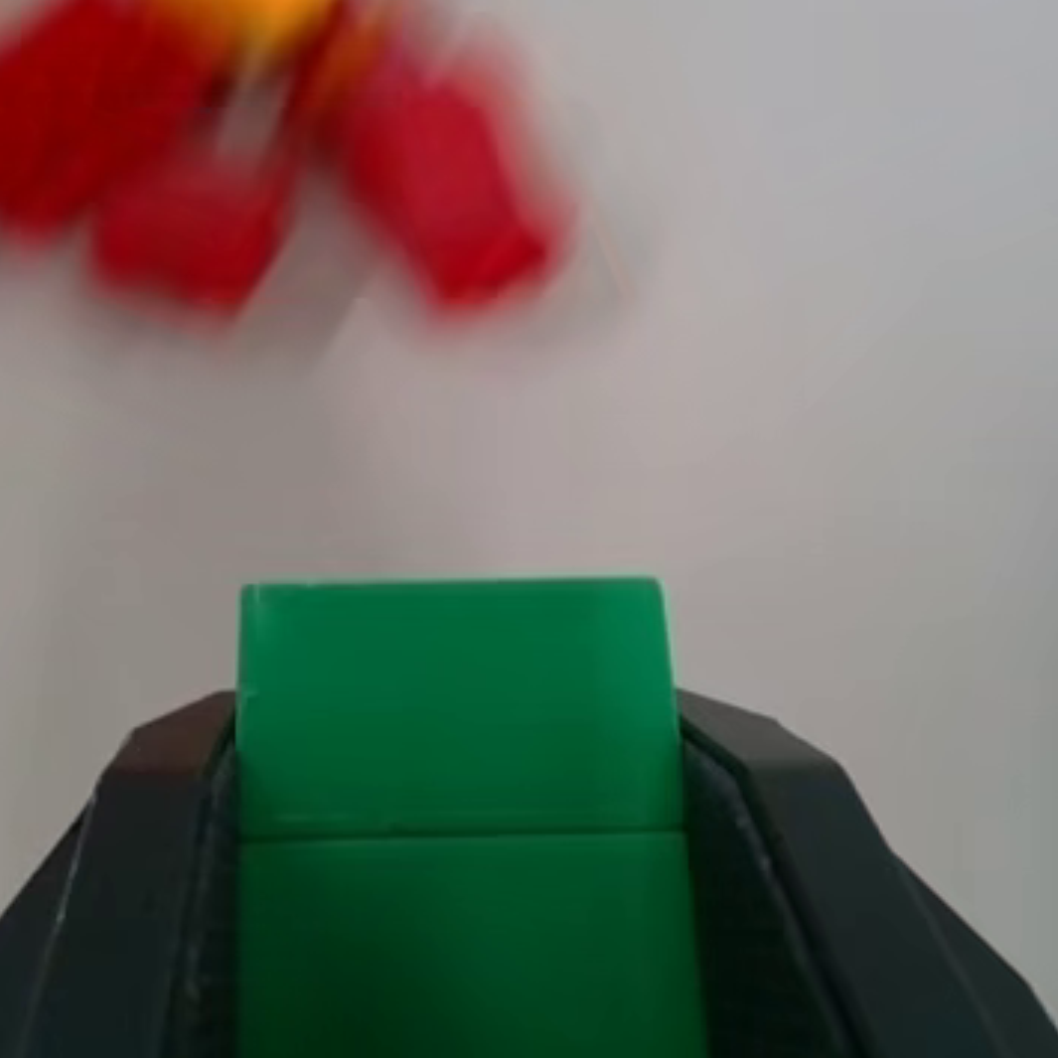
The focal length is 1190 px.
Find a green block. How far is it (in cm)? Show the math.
Location: (406, 707)
Edge pixels: (239, 712), (674, 704)
Size in pixels = √((674 - 239)² + (712 - 704)²) = 435 px
Actual size ≈ 3.1 cm
Distance from the camera = focal length · actual size / size in pixels = 1190 · 3.1 / 435 = 8.5 cm
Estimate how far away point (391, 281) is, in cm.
25.4
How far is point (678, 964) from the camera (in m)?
0.079
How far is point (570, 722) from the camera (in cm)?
8.5
